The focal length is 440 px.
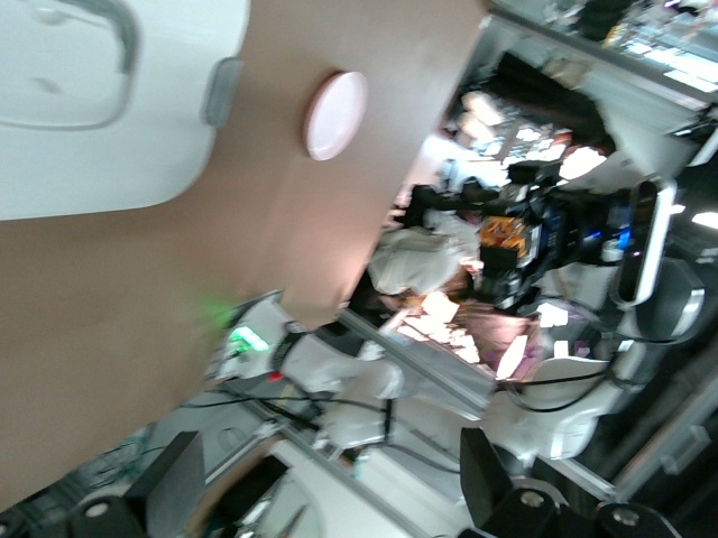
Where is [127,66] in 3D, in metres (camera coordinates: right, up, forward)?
(-0.167, 0.148, 0.307)

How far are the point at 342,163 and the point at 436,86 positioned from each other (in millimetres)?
487

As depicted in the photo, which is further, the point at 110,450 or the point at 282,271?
the point at 282,271

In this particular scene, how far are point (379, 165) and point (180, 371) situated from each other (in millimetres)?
752

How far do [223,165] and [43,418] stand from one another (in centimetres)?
46.5

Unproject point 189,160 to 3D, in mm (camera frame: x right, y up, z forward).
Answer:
(-162, 106, 404)

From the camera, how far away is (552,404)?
0.744 m

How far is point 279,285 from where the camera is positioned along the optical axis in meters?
1.091

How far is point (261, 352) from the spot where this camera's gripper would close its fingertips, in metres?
0.864

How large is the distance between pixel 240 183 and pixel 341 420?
0.537 meters

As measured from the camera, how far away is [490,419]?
861 mm

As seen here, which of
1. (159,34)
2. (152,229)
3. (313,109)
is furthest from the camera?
(313,109)

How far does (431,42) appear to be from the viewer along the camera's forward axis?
1103 millimetres

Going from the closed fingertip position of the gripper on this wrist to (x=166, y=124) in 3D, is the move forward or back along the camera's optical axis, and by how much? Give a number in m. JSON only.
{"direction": "forward", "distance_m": 0.197}

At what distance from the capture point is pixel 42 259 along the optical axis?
0.506 meters

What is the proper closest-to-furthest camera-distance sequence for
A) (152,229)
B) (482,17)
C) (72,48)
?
(72,48), (152,229), (482,17)

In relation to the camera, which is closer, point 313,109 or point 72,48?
point 72,48

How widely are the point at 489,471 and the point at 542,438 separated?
736 millimetres

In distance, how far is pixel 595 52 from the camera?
119.1 cm

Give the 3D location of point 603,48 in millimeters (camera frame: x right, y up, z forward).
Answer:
(659, 618, 1180)

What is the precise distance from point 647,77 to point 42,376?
149.3 cm

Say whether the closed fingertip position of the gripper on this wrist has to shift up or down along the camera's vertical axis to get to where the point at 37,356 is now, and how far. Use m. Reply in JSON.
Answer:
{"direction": "down", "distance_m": 0.048}

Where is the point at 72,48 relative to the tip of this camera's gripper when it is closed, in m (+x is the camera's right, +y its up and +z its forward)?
(-0.175, 0.206, 0.111)

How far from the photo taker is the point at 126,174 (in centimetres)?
35.7

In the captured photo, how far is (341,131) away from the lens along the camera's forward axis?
0.919m

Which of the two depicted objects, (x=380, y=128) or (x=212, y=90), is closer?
(x=212, y=90)

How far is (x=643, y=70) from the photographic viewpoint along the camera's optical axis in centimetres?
115.6
